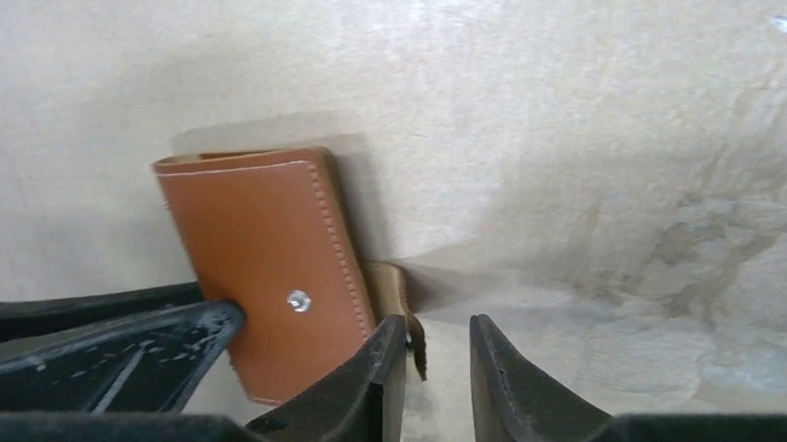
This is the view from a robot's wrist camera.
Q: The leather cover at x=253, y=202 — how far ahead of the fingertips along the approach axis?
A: roughly 1.7 in
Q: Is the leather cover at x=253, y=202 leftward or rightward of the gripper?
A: left
